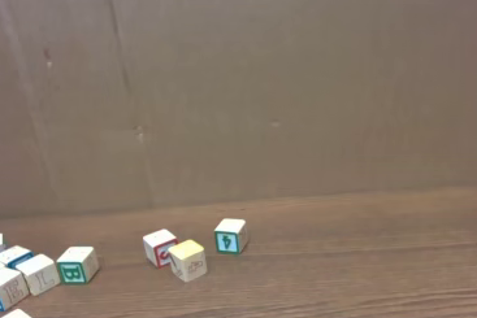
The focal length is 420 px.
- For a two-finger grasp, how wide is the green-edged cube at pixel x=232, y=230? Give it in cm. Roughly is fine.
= 4
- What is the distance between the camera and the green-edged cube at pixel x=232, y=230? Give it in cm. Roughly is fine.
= 49
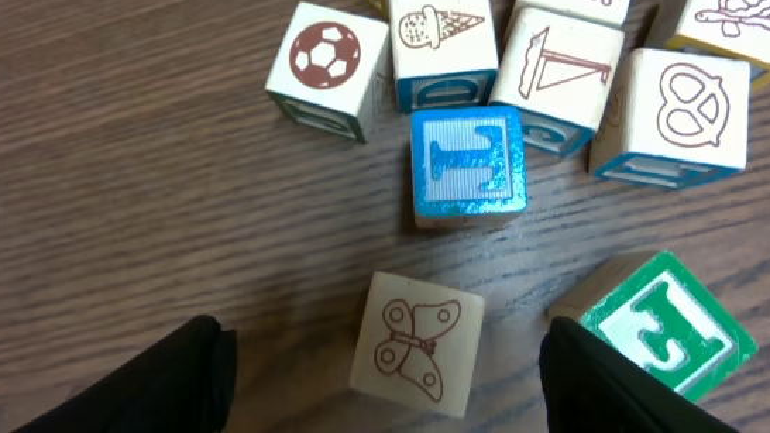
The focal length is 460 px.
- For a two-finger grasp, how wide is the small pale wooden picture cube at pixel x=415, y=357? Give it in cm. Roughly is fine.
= 3
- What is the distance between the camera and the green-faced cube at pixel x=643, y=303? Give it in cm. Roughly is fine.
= 11
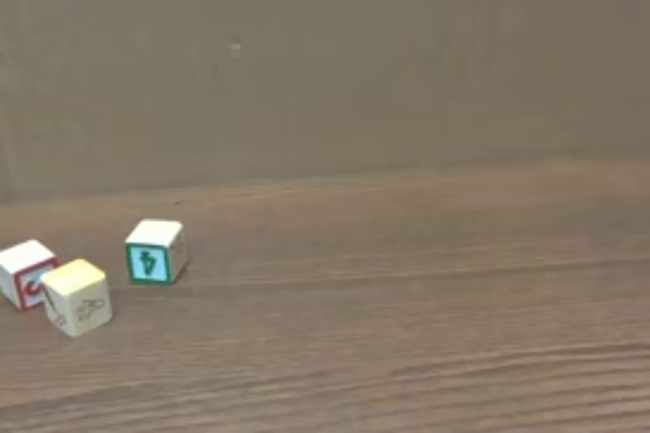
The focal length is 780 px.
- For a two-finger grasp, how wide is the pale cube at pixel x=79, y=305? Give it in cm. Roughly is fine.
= 4
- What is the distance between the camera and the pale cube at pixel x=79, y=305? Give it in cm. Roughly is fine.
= 45
